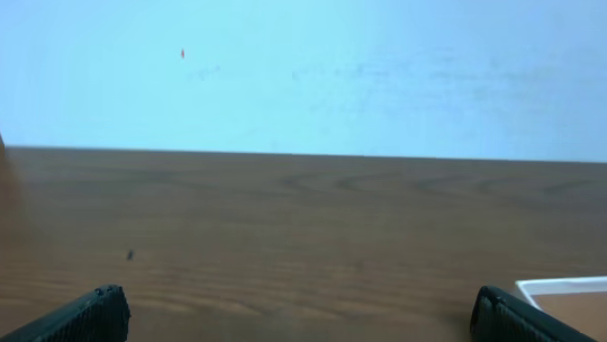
(1) Which is closer: the surface at (524,15), the surface at (273,222)?
Solution: The surface at (273,222), I think.
(2) Nearer to camera: the surface at (317,267), or the surface at (589,20)?
Solution: The closer one is the surface at (317,267).
(3) How much further from the camera does the surface at (555,43) appear to be than the surface at (360,261) (centimeters)? Roughly is fine.
Solution: I'd say 15 cm.
